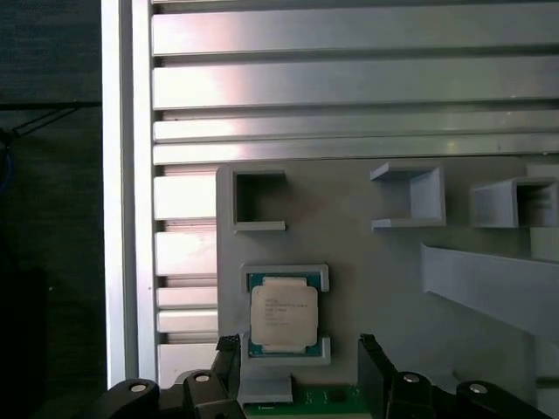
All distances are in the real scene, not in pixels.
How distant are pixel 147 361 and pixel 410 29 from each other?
12.08 inches

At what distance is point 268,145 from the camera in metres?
0.249

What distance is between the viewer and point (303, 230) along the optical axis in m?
0.241

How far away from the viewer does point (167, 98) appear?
9.89 inches

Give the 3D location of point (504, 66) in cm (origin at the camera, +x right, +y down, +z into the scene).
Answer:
(16.5, -10.6, 24.9)

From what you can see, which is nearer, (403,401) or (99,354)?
(403,401)

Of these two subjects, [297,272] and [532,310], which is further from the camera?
[297,272]

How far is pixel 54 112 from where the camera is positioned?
0.982 m

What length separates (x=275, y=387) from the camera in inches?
8.76

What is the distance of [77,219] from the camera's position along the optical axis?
3.617ft

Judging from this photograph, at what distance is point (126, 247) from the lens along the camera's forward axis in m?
0.249

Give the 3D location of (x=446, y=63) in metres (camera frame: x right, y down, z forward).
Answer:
(0.123, -0.109, 0.249)

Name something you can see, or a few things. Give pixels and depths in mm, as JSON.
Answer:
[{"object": "cpu", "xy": [281, 317], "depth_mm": 223}]

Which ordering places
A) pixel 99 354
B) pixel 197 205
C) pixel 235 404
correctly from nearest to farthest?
1. pixel 235 404
2. pixel 197 205
3. pixel 99 354

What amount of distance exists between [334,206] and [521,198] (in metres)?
0.122

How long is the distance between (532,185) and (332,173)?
12.1 cm

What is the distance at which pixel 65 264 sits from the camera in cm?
109.4

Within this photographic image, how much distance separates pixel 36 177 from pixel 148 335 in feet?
3.689
